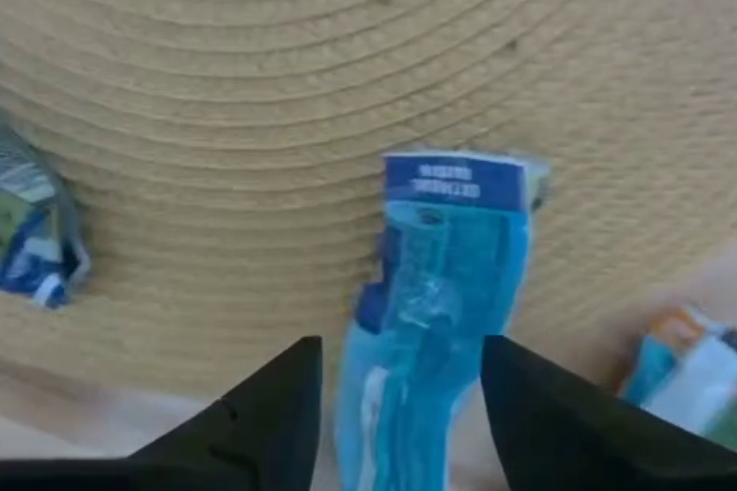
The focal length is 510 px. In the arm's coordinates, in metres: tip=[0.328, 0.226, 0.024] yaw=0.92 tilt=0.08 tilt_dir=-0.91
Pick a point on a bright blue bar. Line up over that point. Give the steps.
Bright blue bar: at (429, 353)
Spot straight below the gripper: (401, 324)
Gap right in the image ≈ 0.007 m
Gap up in the image ≈ -0.008 m
Image right, in the arm's axes = (cos(yaw), sin(yaw)) = (cos(0.92), sin(0.92)) = (0.606, 0.796)
Image up, in the arm's axes = (-sin(yaw), cos(yaw)) = (-0.796, 0.606)
Move = gap right × image right + gap up × image up = 0.007 × (0.606, 0.796) + (-0.008) × (-0.796, 0.606) = (0.011, 0.001) m
New position = tip + move = (0.328, 0.226) + (0.011, 0.001) = (0.339, 0.227) m
Length of the move = √(0.011² + 0.001²) = 0.011 m
Lined up already (within 0.02 m)? 0.011 < 0.02, so yes
